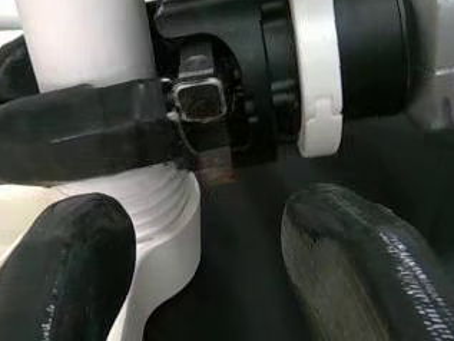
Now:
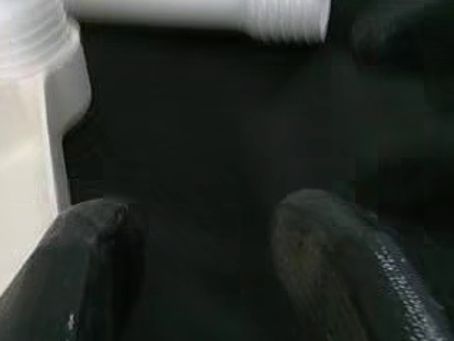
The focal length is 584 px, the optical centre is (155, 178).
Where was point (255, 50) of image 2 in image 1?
hidden
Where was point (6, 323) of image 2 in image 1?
on the gripper
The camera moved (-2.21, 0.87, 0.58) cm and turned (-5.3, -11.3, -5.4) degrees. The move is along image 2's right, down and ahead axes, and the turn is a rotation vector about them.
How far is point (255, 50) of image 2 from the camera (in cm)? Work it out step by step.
In image 1: hidden, so can't triangulate
Estimated depth: about 28.8 cm
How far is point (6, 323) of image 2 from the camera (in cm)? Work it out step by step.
In image 1: it moves with the camera, so can't triangulate
Estimated depth: about 6.5 cm
